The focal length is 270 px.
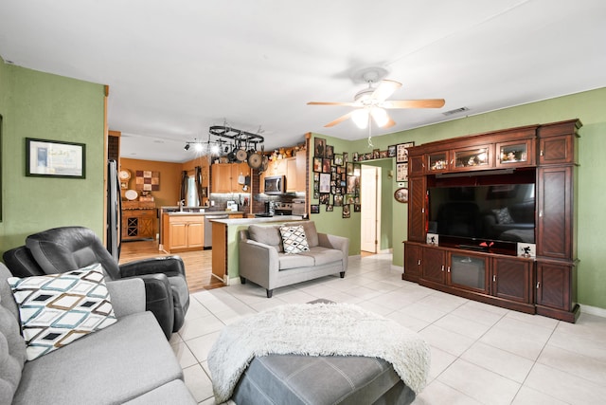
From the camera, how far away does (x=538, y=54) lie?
236 centimetres

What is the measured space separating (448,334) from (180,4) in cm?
354

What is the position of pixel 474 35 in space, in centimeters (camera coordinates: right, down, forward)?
(133, -129, 208)

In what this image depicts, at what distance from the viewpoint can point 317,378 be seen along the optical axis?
130 centimetres

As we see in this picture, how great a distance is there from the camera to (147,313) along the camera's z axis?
191cm

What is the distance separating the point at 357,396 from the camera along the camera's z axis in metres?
1.30

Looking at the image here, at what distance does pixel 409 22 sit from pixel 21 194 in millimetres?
3840

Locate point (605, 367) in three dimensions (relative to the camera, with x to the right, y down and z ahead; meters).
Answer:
(2.39, 1.30, 2.13)

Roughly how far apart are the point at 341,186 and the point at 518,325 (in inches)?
143

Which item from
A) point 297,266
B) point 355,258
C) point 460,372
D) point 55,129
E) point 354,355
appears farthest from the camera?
point 355,258

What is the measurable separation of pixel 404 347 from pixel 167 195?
959 cm

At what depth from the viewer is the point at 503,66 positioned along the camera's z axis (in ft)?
8.42

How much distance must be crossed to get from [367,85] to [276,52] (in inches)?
45.6

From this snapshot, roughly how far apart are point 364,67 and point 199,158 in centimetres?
688

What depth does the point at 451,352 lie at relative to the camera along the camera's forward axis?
232 centimetres

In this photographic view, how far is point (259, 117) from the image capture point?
4188 millimetres

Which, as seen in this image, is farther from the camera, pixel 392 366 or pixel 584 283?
pixel 584 283

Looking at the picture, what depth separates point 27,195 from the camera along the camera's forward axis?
2699 millimetres

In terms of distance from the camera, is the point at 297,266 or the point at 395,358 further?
the point at 297,266

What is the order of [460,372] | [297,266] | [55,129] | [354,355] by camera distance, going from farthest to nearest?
[297,266], [55,129], [460,372], [354,355]

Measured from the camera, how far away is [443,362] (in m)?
2.17

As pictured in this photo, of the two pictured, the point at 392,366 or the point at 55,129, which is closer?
the point at 392,366

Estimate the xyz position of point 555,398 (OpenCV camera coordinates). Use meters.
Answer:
(1.68, 1.30, 1.79)
